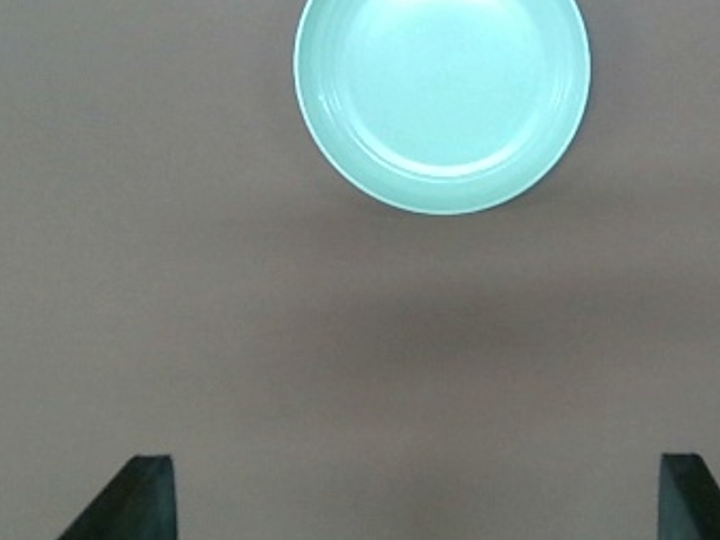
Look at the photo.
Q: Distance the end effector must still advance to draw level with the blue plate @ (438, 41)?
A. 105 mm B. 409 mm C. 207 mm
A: B
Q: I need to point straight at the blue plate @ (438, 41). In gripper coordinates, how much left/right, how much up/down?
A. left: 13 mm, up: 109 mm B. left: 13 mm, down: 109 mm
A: A
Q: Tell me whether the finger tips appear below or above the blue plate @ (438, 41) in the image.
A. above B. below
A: B
